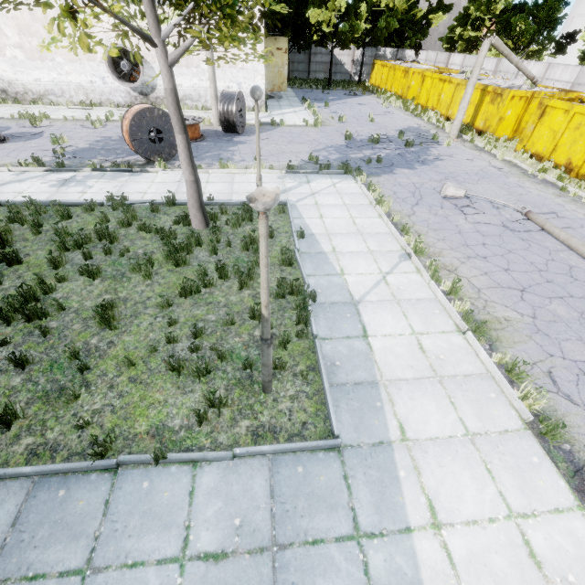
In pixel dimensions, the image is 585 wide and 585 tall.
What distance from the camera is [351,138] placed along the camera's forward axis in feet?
54.9

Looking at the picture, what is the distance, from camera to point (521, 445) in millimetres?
4336

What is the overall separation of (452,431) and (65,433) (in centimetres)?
567

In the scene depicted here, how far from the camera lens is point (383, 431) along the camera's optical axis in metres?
4.40

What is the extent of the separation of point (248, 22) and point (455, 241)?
7.46m

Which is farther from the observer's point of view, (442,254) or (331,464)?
(442,254)

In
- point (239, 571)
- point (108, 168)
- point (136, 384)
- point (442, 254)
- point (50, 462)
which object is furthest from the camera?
point (108, 168)

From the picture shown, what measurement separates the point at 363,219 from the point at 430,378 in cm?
588

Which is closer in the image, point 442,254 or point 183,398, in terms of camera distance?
point 183,398

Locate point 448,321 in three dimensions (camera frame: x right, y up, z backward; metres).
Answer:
(3.31, -0.61, -6.22)

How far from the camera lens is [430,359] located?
214 inches

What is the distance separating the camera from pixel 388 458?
13.5ft

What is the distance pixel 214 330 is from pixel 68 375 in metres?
2.45

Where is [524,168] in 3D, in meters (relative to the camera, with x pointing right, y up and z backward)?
(11.36, 6.07, -14.34)

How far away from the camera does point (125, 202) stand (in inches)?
372

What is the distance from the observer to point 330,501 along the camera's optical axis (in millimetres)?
3709

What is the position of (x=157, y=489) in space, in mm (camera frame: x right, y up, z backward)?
(-1716, -2507, -3723)

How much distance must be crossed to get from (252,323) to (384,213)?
654cm

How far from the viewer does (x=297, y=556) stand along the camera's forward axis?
10.8 ft

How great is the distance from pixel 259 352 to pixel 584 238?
11.0 m

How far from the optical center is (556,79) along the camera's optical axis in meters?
21.4

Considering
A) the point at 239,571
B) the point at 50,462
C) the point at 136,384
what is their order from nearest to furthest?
the point at 239,571 → the point at 50,462 → the point at 136,384

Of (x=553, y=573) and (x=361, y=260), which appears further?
(x=361, y=260)
